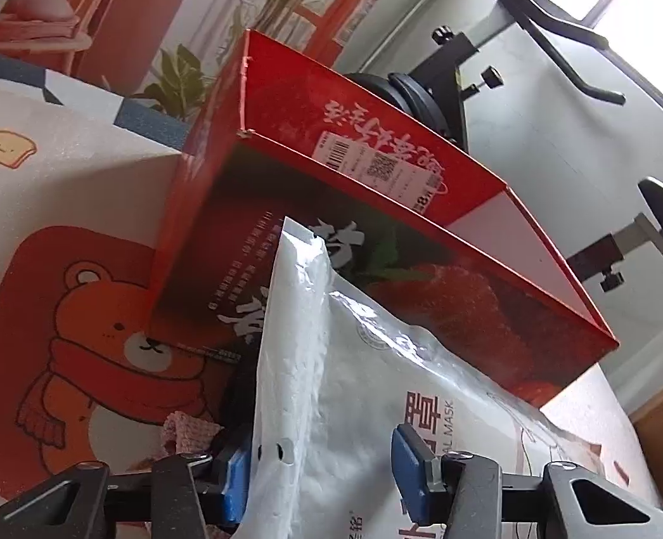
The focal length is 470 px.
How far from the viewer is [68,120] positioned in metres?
0.35

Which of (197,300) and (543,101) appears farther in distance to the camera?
(543,101)

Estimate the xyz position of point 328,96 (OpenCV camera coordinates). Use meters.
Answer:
(-0.003, -0.150, 0.393)

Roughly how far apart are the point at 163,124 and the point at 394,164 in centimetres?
23.5

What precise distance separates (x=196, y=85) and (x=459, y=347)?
2.320ft

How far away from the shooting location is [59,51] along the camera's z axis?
572 mm

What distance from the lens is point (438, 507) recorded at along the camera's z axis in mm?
96

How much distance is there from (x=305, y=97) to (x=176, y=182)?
0.14 m

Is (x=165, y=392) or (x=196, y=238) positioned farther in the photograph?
(x=165, y=392)

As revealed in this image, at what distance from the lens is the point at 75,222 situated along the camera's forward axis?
27.2 centimetres

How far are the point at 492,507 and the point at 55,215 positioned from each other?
11.44 inches

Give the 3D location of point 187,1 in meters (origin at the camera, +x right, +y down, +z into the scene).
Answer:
(-0.222, -0.431, 0.642)

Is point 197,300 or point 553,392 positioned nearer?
point 197,300

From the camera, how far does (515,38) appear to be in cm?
120.0

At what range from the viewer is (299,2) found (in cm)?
76.2

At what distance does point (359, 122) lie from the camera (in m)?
0.41

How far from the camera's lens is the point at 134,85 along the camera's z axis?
0.71 meters
